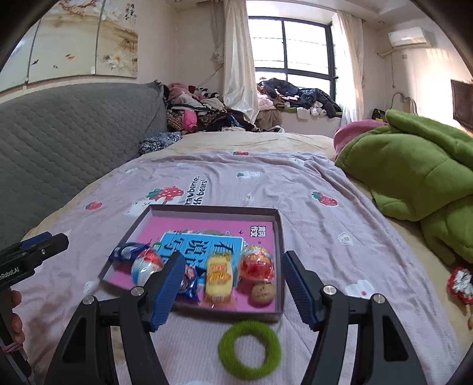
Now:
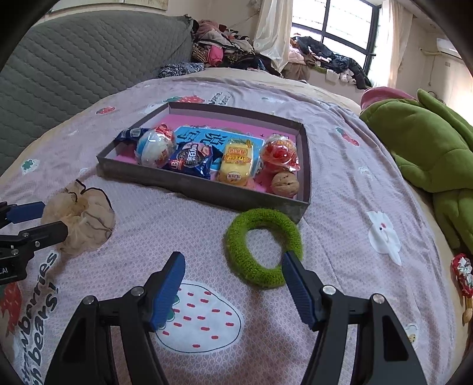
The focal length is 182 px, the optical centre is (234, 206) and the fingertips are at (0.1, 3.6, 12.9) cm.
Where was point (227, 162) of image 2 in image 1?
[210, 283]
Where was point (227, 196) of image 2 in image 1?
[215, 313]
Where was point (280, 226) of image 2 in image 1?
[261, 335]
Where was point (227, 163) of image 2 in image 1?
[210, 285]
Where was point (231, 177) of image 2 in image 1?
[215, 299]
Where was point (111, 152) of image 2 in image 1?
[109, 269]
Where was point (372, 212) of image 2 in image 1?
[352, 285]
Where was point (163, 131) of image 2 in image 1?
[151, 259]
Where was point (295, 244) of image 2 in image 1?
[275, 349]
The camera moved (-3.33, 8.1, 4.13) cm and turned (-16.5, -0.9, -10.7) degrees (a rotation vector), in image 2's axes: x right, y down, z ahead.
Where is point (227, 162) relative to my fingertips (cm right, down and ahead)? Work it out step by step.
Same point in image 1: (210, 283)
Lens distortion: too large to triangulate
Depth by eye ≈ 21.4 cm
Right of the camera ≈ -0.9 cm
Down from the camera ≈ -5.4 cm
From the fingertips = (right, down, depth) - fingertips = (-0.9, -5.4, 21.4) - (0.1, 3.6, 12.9) = (-1.0, -9.0, 8.5) cm
Between the fingers? no
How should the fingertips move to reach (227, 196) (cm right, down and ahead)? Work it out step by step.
Same point in image 1: (215, 313)
Lens distortion: too large to triangulate
Depth by eye ≈ 19.3 cm
Right of the camera = (x - centre x) · depth / focal length = (227 - 234) · 19.3 / 182 = -0.7 cm
Down from the camera = (y - centre y) · depth / focal length = (196 - 206) · 19.3 / 182 = -1.1 cm
From the fingertips = (right, down, depth) - fingertips = (-0.7, -1.1, 19.3) - (0.1, 3.6, 12.9) = (-0.8, -4.7, 6.4) cm
Between the fingers? no
